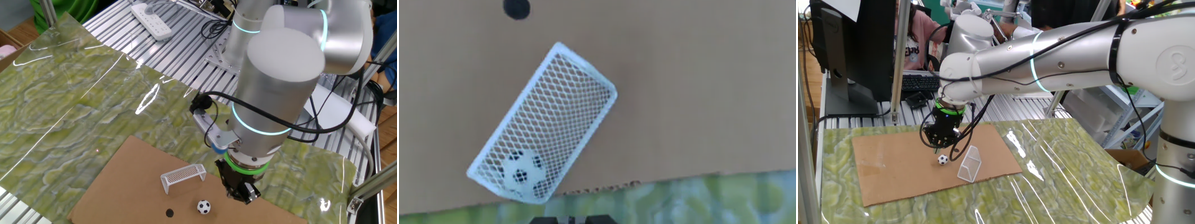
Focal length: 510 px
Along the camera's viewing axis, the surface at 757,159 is 42.8cm out.
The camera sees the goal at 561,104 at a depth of 38.6cm.
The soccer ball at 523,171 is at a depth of 38.4cm.
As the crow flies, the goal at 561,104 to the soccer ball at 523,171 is 5.8cm.
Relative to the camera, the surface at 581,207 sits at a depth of 42.4cm.
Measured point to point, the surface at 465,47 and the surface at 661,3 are 16.4cm apart.
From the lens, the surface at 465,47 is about 40.9cm away.
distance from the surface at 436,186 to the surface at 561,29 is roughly 16.2cm
